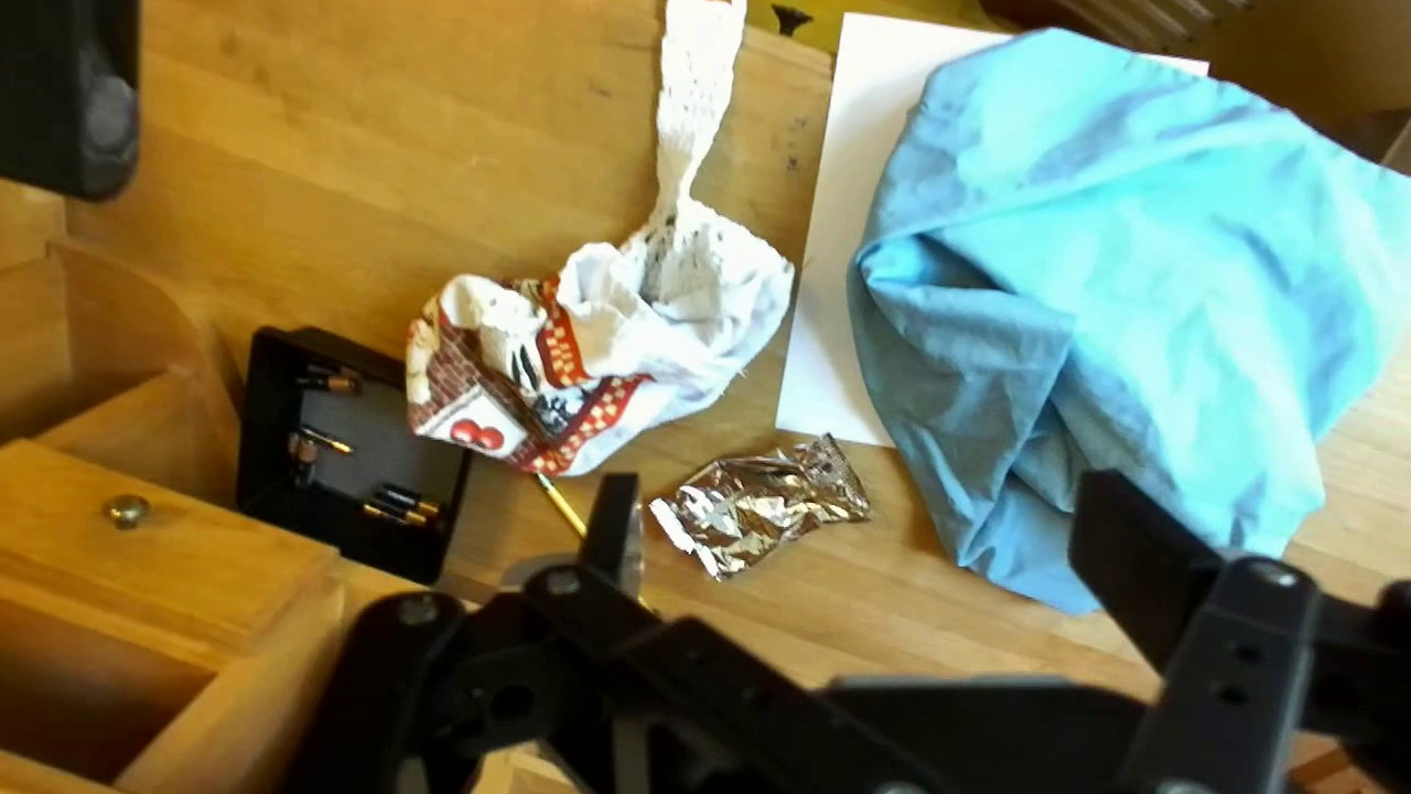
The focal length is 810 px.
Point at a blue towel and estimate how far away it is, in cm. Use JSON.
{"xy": [1167, 277], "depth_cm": 45.0}
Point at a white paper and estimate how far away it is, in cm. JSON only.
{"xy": [870, 131], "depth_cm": 49.8}
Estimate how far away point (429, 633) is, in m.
0.103
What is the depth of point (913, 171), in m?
0.446
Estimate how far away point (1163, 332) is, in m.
0.452
